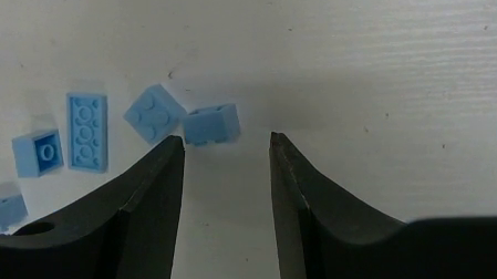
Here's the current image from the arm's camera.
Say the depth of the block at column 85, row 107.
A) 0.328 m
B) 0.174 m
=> B
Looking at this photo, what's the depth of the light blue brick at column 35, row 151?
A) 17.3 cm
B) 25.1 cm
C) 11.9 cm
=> A
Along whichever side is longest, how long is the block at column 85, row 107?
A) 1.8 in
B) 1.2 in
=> B
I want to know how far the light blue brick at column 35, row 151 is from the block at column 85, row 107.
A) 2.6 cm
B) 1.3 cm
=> A
